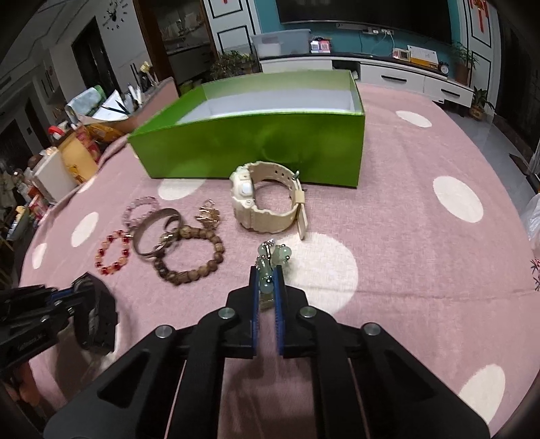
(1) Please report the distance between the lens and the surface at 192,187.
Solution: approximately 0.231 m
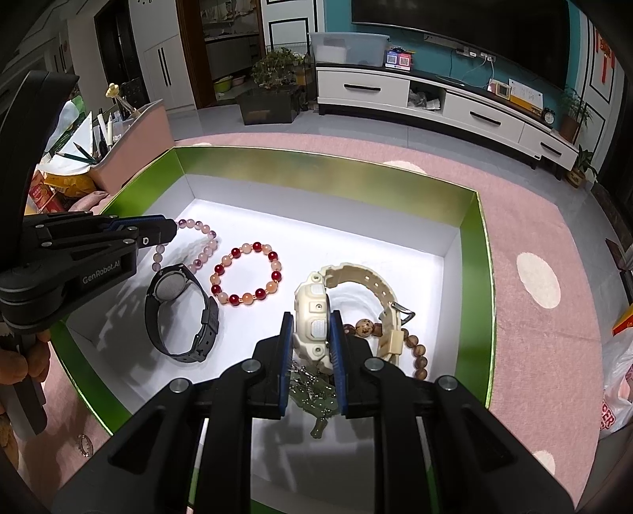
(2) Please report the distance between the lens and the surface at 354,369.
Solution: approximately 0.076 m
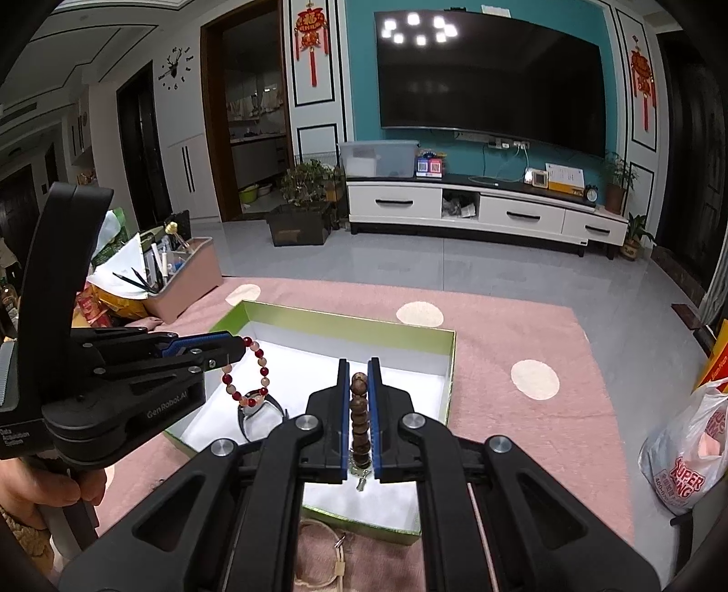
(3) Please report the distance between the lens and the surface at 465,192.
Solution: approximately 1.645 m
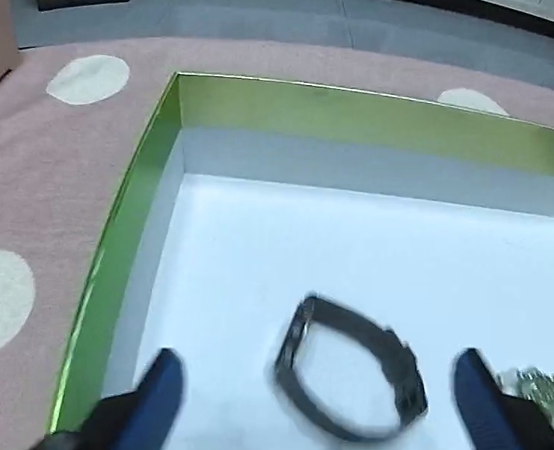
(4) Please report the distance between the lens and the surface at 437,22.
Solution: approximately 1.544 m
